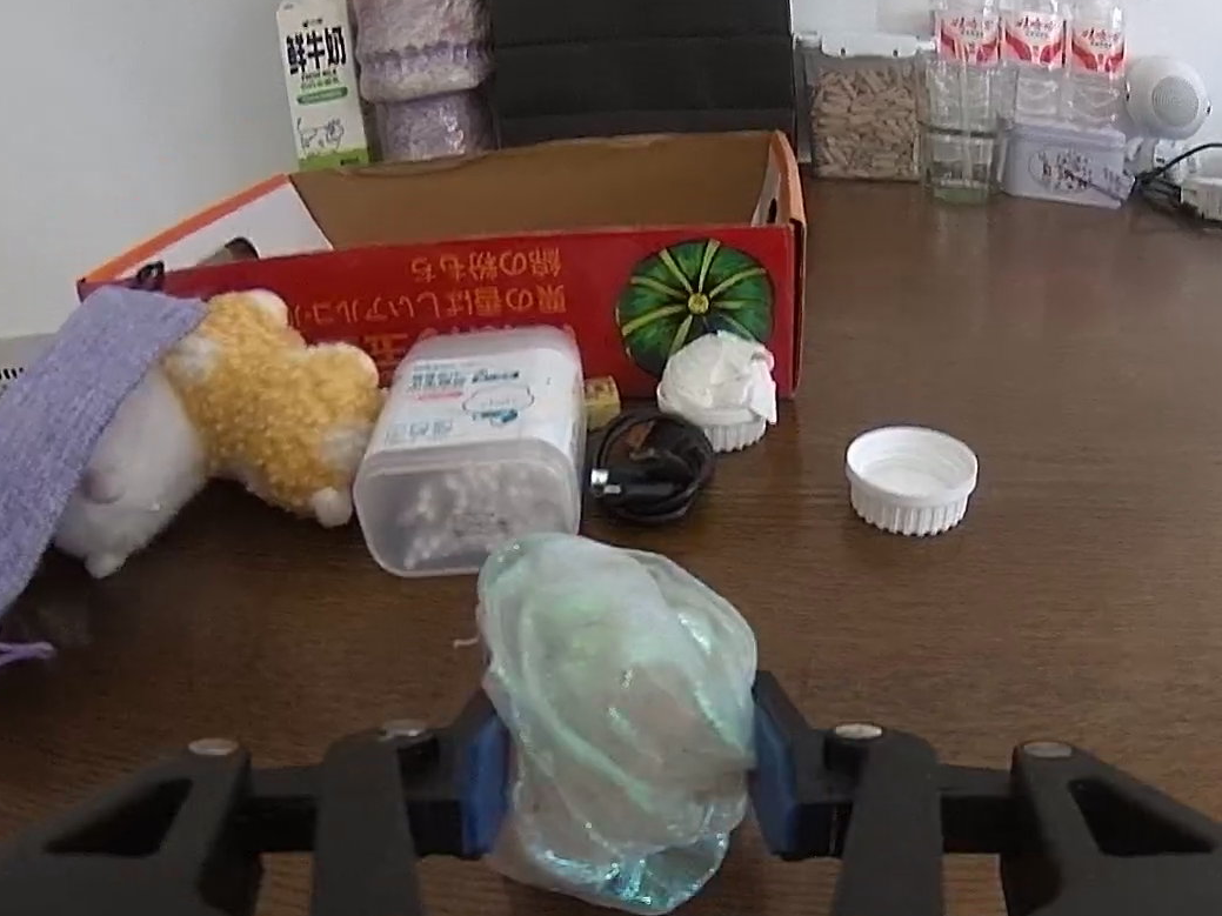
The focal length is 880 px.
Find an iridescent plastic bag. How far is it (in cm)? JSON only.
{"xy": [619, 667], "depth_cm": 12.1}
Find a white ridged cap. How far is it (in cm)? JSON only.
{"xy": [913, 476], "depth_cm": 26.3}
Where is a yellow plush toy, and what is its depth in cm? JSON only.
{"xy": [279, 413], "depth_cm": 26.8}
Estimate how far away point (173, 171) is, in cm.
92.3
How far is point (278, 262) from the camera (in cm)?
33.0
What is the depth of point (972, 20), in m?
0.650
